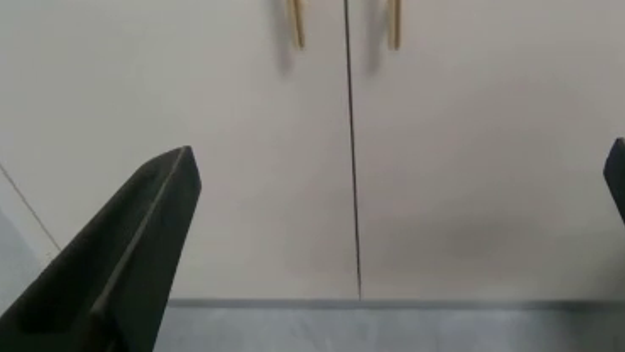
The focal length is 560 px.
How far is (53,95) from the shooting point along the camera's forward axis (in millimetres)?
531

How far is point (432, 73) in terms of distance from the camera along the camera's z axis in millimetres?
478

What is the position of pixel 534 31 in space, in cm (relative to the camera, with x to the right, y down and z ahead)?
(18.1, -11.8, 44.0)

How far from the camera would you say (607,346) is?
0.787m

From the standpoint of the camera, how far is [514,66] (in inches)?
18.32

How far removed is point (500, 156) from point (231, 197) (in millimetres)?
289

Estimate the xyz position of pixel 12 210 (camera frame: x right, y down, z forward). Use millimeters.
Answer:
(-340, 40, 663)

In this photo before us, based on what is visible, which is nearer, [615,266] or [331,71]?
[331,71]

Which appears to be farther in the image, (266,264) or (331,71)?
(266,264)

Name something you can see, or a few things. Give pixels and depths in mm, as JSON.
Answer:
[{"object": "cabinet doors", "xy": [553, 95], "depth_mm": 485}]

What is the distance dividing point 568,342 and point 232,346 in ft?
1.652

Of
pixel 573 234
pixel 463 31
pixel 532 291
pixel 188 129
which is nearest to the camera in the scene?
pixel 463 31

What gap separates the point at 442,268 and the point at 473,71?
0.303 meters

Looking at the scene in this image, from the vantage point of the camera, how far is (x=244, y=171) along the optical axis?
58.6 cm

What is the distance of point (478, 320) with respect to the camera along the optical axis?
83.3 cm

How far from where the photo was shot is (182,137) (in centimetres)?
55.6

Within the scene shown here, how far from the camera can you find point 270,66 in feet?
1.594

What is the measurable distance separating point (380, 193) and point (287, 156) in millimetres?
110
